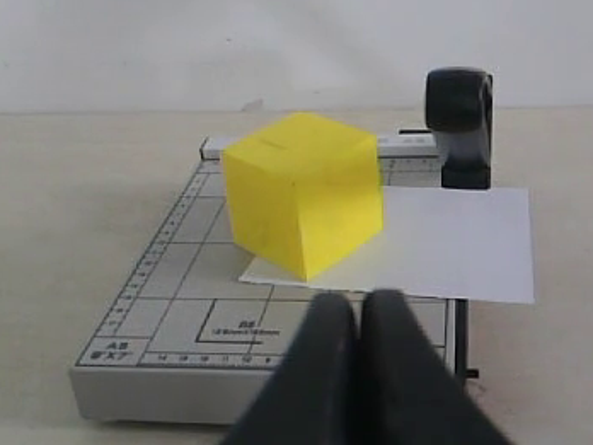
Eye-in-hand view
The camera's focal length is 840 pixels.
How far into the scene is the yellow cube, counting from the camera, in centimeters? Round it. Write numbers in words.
forty-one centimetres
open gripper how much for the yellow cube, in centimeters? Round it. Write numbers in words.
eight centimetres
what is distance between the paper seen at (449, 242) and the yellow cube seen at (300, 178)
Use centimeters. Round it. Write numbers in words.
nine centimetres
